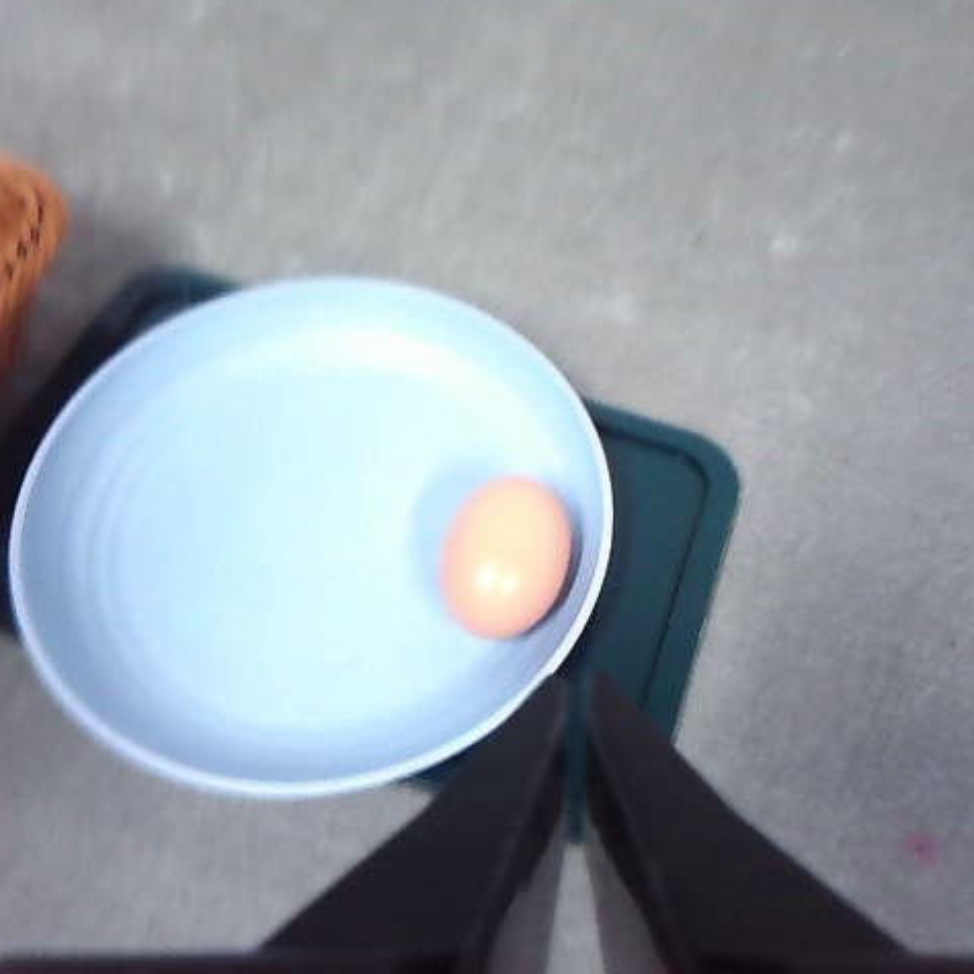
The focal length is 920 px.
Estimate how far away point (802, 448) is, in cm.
38.7
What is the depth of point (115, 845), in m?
0.289
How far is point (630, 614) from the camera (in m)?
0.338
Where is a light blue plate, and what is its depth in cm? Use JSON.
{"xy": [236, 503], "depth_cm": 34.5}
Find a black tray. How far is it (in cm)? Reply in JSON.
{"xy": [673, 480], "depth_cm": 37.0}
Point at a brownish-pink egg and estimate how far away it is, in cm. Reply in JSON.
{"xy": [505, 558], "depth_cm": 30.1}
